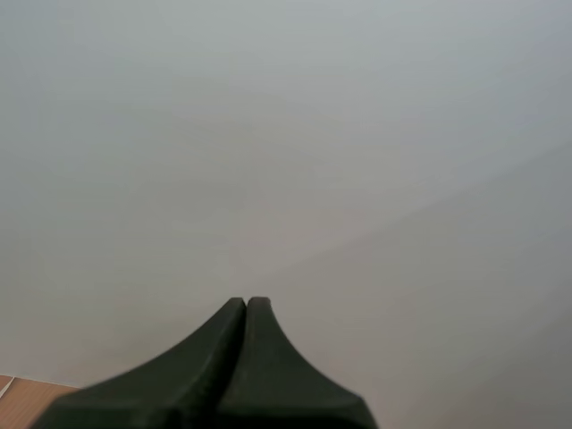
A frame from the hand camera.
Estimate the distance from the camera to the spot at [456, 188]. [cm] Format: JSON
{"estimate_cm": 34.2}
Given the spot at [497, 147] and the spot at [55, 219], return the one farther from the camera. Format: JSON
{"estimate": "spot at [55, 219]"}
From the camera, how far is the spot at [339, 21] (cm)? Format: JSON
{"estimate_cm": 28.3}
What's the z-distance of the spot at [470, 51] from the camera (cm)? Format: JSON
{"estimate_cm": 28.4}
